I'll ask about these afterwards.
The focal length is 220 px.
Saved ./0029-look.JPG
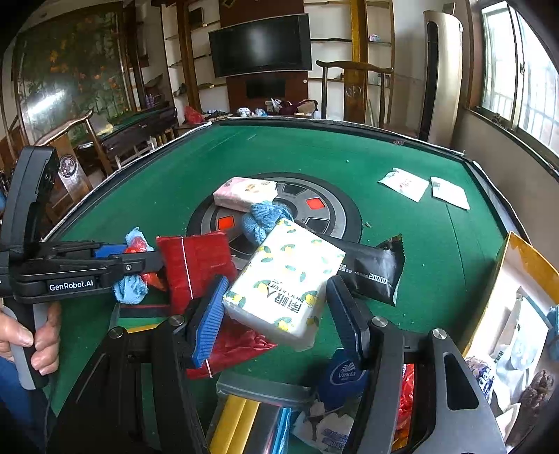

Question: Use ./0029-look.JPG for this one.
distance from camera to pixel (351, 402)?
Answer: 8.5cm.

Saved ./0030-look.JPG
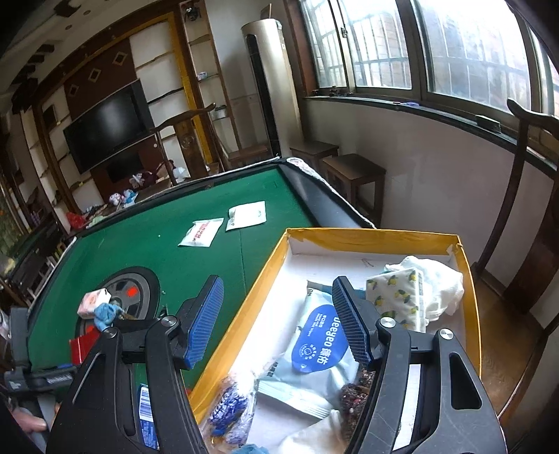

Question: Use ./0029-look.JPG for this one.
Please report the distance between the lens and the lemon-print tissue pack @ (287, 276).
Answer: 11.1cm.

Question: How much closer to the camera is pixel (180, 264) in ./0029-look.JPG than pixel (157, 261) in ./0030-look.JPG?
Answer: 18.1cm.

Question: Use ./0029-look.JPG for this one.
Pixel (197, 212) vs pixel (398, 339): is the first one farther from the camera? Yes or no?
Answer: Yes.

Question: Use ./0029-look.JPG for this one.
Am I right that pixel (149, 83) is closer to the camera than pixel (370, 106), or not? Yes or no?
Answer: No.

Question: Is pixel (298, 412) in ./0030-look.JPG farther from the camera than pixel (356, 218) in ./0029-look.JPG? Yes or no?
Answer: No.

